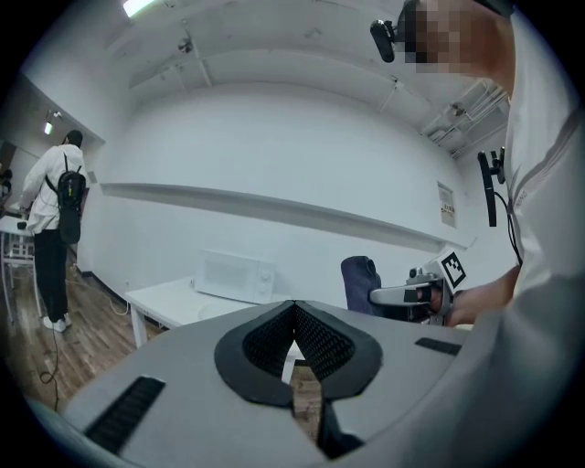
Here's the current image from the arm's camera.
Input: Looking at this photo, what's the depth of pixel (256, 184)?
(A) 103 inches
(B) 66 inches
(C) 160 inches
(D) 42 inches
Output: (D)
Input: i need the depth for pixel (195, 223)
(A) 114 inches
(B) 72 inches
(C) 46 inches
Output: (C)
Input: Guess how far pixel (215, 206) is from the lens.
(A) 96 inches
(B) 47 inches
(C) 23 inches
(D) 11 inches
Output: (B)
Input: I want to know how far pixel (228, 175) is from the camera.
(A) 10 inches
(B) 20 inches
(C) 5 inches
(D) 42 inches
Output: (D)
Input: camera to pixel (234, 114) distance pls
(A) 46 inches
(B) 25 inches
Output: (A)
